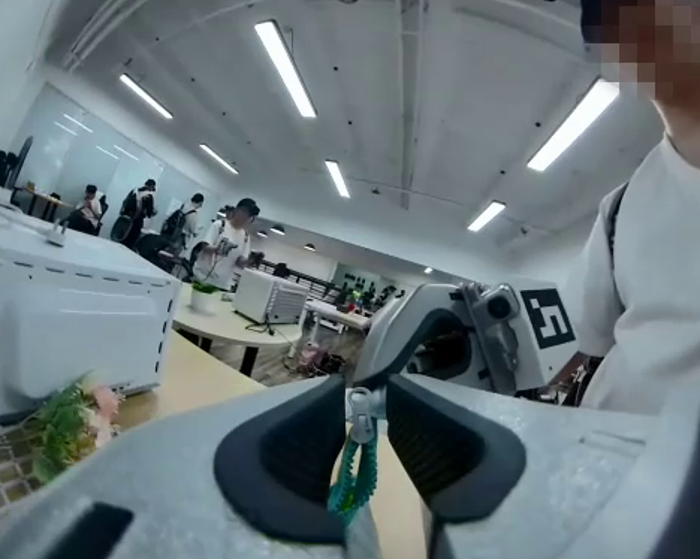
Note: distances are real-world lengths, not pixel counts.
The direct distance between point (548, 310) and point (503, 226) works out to 538 centimetres.
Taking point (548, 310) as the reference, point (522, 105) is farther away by 152 centimetres.
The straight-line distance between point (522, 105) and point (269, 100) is 385 centimetres.
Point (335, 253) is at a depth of 552 centimetres.
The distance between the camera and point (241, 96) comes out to 318 centimetres.
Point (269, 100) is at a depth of 317 centimetres.
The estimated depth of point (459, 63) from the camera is 155 centimetres.
